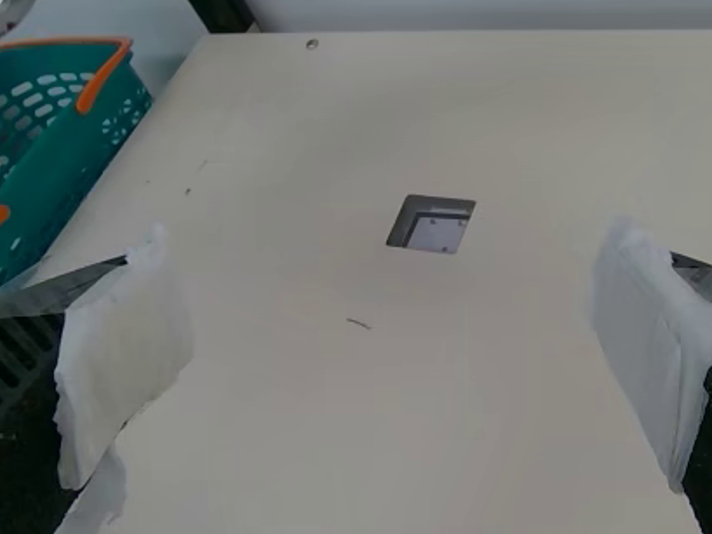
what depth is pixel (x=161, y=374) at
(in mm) 109
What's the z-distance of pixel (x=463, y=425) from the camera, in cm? 43.2
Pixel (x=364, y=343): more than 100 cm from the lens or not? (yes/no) No
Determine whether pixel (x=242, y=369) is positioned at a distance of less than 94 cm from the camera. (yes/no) Yes
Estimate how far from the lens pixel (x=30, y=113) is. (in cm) 93.4
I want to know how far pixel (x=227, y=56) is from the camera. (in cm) 77.7
